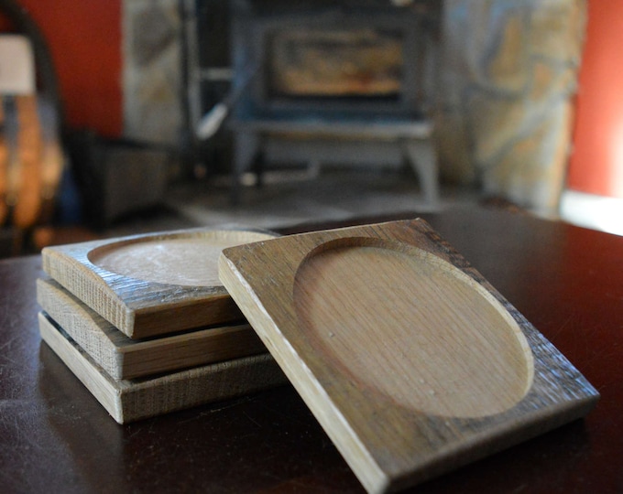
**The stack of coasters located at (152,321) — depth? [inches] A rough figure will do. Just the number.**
12

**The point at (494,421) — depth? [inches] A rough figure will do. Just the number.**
11

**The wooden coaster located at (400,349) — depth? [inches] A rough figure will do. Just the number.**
12

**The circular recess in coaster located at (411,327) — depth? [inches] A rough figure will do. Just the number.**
12

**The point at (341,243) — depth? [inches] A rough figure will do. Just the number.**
13

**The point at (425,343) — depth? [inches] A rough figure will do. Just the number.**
12

